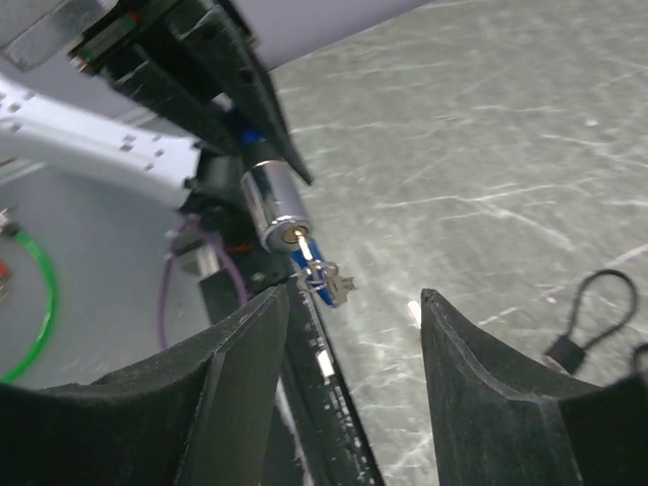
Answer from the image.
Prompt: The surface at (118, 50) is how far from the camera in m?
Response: 0.19m

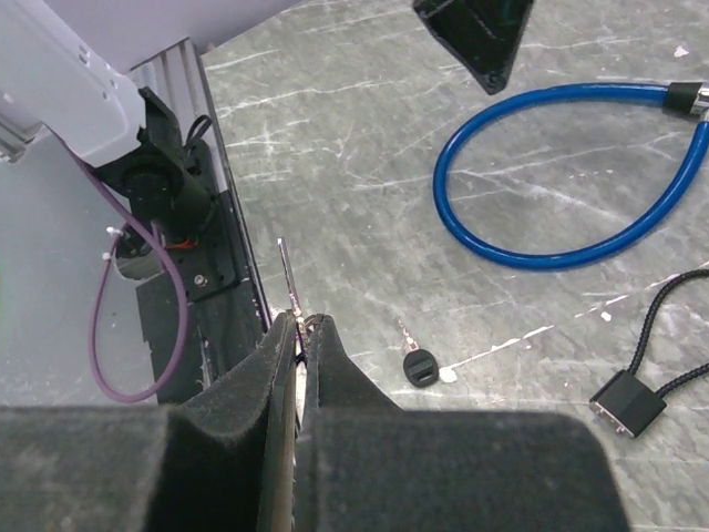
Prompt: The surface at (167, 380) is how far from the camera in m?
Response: 0.44m

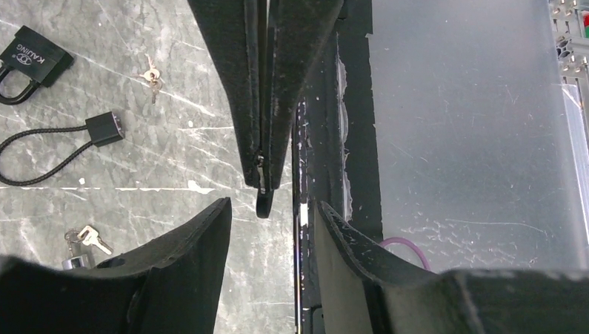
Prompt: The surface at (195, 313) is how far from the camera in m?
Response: 0.09m

